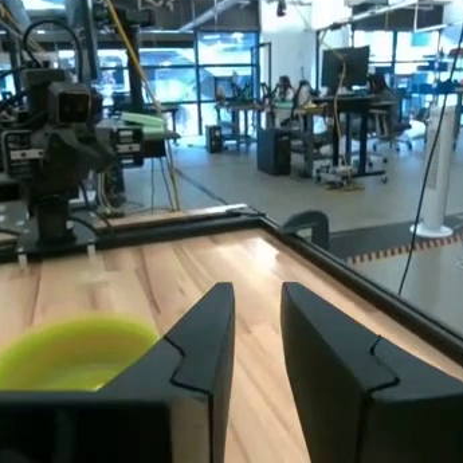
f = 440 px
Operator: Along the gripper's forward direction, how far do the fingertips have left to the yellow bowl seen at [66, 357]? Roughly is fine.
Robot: 19 cm
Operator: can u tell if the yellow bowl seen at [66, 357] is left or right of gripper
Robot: left
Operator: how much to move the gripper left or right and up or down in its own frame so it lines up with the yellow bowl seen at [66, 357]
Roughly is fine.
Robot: 14 cm left; 17 cm down
